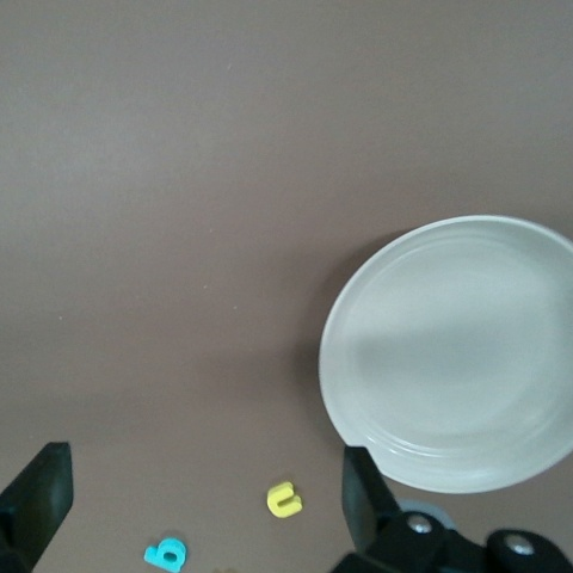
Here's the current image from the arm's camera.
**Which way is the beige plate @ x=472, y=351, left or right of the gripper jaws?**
For the beige plate @ x=472, y=351, it's right.

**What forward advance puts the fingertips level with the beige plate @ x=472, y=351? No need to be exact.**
Estimated 0.16 m.

